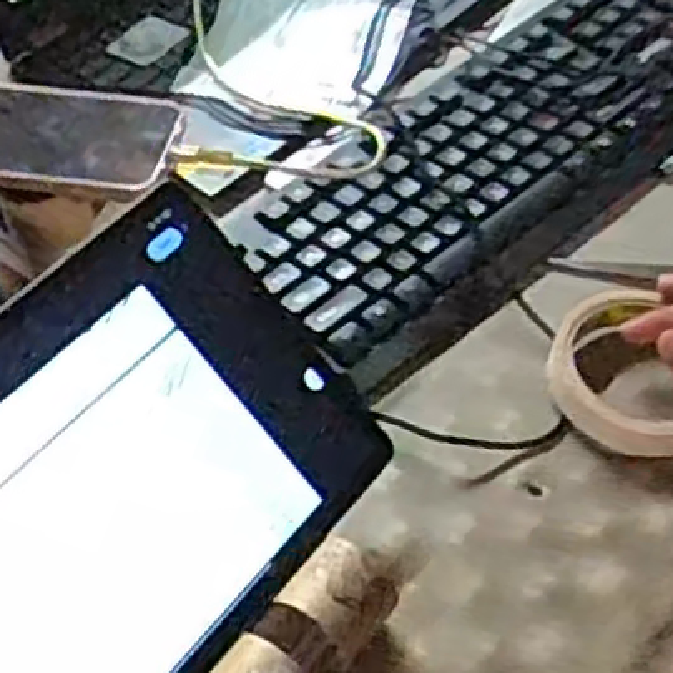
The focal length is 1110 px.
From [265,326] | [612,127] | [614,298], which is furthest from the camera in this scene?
[612,127]

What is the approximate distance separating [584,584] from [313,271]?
224 mm

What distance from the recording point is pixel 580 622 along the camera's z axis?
1.632ft

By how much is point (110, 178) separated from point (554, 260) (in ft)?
0.857

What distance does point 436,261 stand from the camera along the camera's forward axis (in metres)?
0.627

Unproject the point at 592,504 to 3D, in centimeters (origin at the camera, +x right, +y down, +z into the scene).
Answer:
(12.2, 8.1, 53.8)

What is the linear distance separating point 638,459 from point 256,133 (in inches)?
13.04

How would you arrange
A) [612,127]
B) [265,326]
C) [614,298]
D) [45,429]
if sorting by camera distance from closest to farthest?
[45,429] → [265,326] → [614,298] → [612,127]

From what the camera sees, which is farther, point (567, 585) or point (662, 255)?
point (662, 255)

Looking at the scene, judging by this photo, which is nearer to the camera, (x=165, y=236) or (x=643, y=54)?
(x=165, y=236)

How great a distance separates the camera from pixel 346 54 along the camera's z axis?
768 millimetres

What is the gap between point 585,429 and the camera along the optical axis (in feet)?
1.840

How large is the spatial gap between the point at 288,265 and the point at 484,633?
23.4 cm

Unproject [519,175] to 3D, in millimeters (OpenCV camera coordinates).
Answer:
(108, -95, 669)

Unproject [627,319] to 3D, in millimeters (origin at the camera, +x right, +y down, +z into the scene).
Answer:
(152, -8, 593)

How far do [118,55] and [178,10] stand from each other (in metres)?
0.055

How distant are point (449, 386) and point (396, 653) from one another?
159 mm

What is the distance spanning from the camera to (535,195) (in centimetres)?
66.1

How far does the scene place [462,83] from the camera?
28.24 inches

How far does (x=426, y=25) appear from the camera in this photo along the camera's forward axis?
78.9cm

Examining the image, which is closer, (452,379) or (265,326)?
(265,326)

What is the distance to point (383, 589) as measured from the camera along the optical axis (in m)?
0.470

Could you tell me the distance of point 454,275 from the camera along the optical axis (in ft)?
2.056
